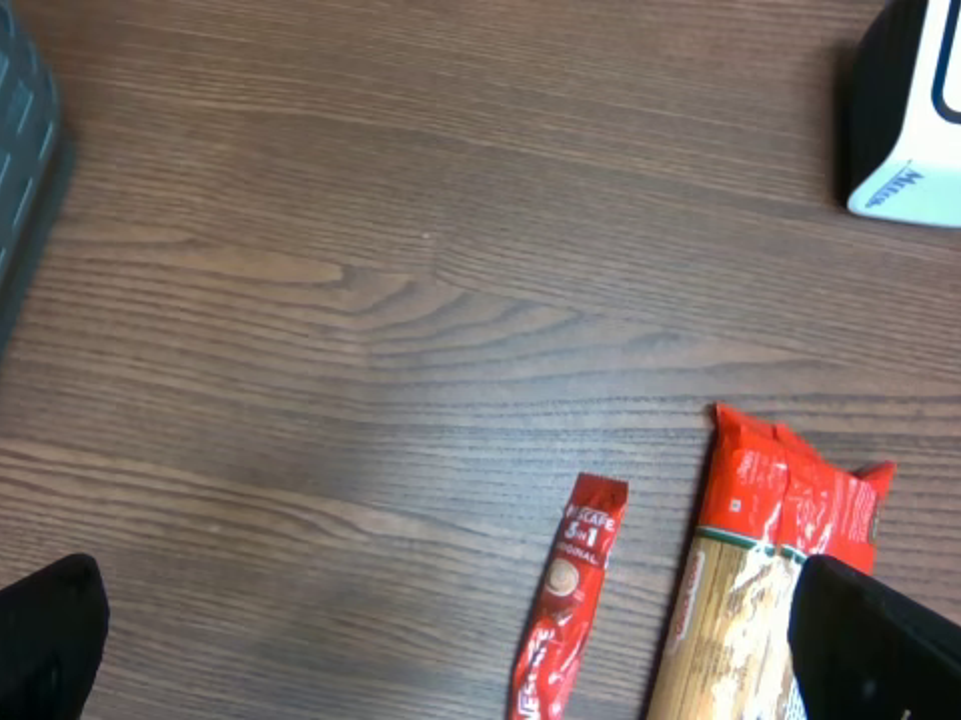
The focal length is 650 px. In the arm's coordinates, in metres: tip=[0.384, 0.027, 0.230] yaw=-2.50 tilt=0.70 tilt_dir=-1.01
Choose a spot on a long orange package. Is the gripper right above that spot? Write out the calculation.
Long orange package: at (545, 673)
Where the gripper would land: (405, 544)
Gap right in the image ≈ 0.067 m
Gap up in the image ≈ -0.057 m
Image right, in the arm's axes = (cos(yaw), sin(yaw)) = (cos(-2.50), sin(-2.50)) = (-0.801, -0.598)
Image up, in the arm's axes = (-sin(yaw), cos(yaw)) = (0.598, -0.801)
Move = gap right × image right + gap up × image up = 0.067 × (-0.801, -0.598) + (-0.057) × (0.598, -0.801) = (-0.088, 0.006) m
Goal = tip + move = (0.384, 0.027) + (-0.088, 0.006) = (0.296, 0.033) m
Length of the move = √((-0.088)² + 0.006²) = 0.088 m
Lined up (within 0.02 m)? 0.088 ≥ 0.02, so no
